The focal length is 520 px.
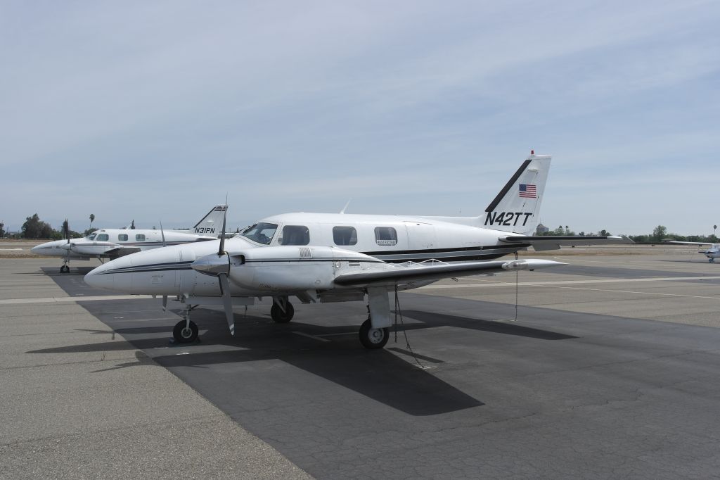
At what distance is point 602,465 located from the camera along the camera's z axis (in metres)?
5.19

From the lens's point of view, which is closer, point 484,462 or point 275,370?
point 484,462

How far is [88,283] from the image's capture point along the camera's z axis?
10219 millimetres

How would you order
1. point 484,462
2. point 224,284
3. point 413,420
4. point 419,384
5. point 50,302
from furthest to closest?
point 50,302 > point 224,284 > point 419,384 > point 413,420 > point 484,462

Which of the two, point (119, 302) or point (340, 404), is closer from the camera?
point (340, 404)

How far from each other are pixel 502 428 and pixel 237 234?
7.49m

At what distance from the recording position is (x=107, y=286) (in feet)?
33.6

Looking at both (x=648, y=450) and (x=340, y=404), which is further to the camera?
(x=340, y=404)

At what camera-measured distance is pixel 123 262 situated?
10.4 metres

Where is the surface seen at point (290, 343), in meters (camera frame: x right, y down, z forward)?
(-1.52, 2.23, 11.24)

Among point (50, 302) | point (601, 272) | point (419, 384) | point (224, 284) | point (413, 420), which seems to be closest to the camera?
point (413, 420)

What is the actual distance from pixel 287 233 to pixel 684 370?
8.08 metres

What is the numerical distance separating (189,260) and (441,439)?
22.4ft

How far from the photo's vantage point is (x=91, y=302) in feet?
56.4

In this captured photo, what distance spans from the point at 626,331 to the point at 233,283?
9.79 metres

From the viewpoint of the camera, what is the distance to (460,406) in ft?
23.1

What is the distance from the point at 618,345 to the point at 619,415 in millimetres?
5106

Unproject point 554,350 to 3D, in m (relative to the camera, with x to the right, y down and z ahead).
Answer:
(4.06, 2.30, 10.84)

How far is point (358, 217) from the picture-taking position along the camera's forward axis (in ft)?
43.3

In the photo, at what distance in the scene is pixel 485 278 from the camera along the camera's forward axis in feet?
96.7

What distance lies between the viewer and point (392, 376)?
28.2 ft

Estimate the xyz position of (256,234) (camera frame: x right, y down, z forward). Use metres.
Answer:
(-2.28, -0.12, 11.43)

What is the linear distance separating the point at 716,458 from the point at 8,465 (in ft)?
23.1
